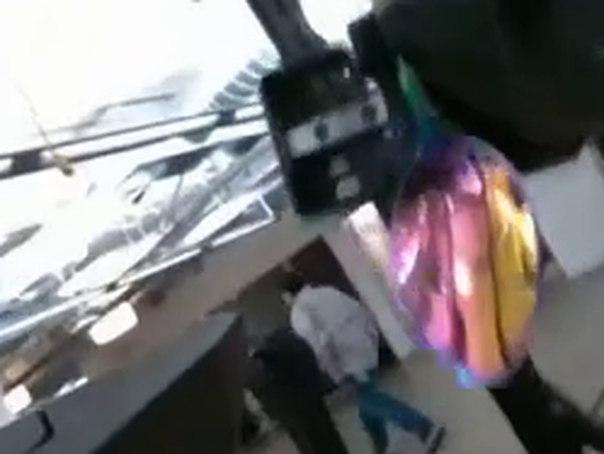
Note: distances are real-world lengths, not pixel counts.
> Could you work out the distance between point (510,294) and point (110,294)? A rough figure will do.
5.3 m.
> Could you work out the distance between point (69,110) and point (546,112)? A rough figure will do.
4.2 m.
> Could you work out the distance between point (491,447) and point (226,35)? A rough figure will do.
2.7 m.
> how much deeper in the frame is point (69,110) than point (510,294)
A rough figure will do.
4.0 m.
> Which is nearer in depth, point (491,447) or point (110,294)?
Point (491,447).
